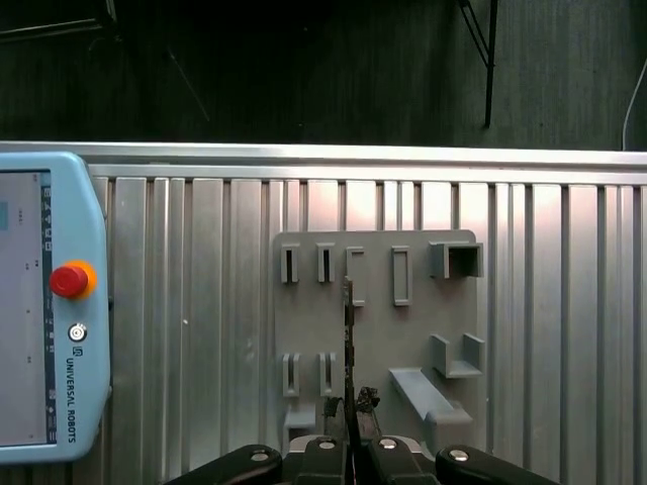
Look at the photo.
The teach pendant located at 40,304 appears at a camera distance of 37.6 centimeters.
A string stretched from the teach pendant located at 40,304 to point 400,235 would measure 35.4 centimeters.
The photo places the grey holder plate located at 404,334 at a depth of 40.8 centimeters.
